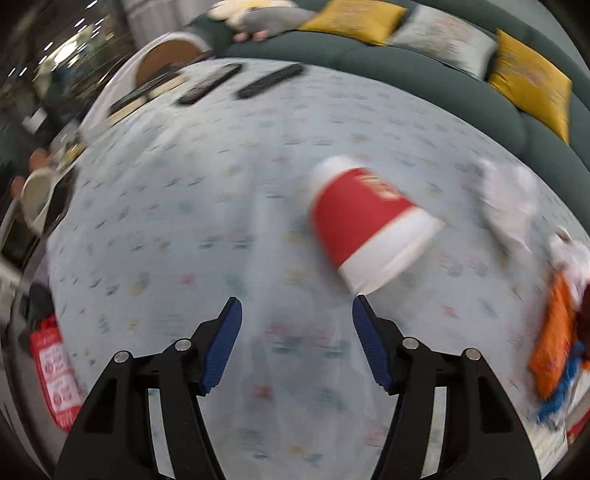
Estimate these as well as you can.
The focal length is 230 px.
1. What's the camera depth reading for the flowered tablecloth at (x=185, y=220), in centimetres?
18.5 centimeters
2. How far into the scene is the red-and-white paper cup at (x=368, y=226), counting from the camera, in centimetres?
11.9 centimeters
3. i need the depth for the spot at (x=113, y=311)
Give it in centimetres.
14.4 centimeters
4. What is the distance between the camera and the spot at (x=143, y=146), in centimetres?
26.6 centimeters
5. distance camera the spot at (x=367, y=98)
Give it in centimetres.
27.4 centimeters
